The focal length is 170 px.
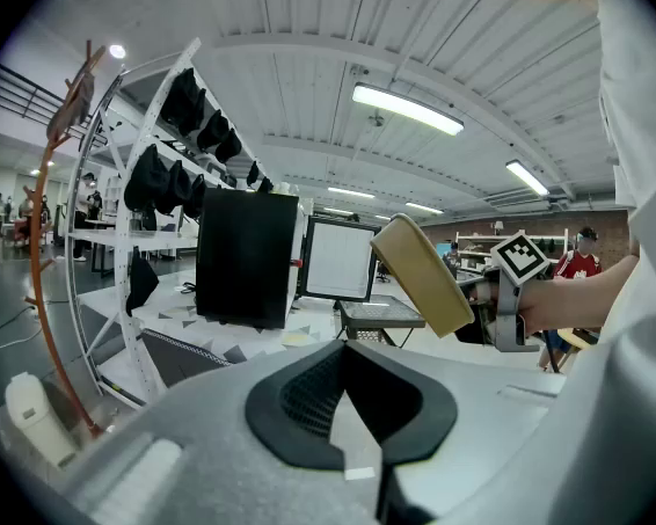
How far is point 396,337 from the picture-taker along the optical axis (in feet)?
6.888

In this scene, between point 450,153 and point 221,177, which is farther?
point 450,153

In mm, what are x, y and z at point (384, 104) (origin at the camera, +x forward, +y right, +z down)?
(1239, 499, -1482)

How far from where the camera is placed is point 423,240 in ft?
0.502

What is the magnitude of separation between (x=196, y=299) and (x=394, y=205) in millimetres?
5036

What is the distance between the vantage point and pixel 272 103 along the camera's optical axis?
70.77 inches

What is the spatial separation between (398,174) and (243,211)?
377.2cm

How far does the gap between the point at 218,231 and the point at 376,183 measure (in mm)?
4315

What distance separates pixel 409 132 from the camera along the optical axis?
1993mm

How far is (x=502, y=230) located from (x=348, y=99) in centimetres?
432.1

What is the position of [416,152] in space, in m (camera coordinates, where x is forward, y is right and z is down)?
(2.441, 1.482, -1.880)

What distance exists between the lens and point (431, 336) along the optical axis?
2428 millimetres

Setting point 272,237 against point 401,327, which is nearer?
point 272,237

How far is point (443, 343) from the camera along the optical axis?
87.44 inches

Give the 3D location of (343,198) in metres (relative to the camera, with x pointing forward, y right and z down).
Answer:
(4.707, 0.423, -1.791)

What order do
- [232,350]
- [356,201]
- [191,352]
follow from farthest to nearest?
[356,201]
[232,350]
[191,352]

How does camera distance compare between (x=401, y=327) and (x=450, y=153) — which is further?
(x=450, y=153)

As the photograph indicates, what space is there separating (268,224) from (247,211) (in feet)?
0.274

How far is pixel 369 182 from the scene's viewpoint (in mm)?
4112

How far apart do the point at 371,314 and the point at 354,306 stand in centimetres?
18.4

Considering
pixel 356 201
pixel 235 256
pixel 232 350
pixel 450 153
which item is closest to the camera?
pixel 232 350

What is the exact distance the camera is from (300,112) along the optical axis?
1987 millimetres

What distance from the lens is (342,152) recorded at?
2.762m
